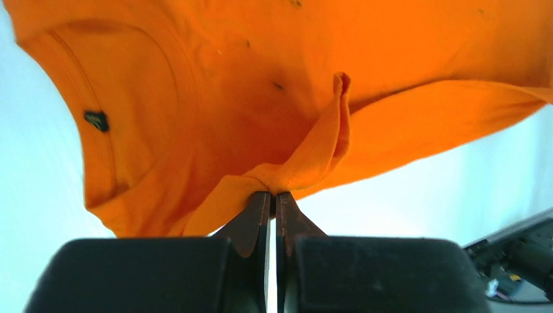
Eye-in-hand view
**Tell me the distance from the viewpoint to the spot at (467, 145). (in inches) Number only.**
15.2

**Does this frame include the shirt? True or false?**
True.

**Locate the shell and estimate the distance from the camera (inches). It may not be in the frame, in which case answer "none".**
none

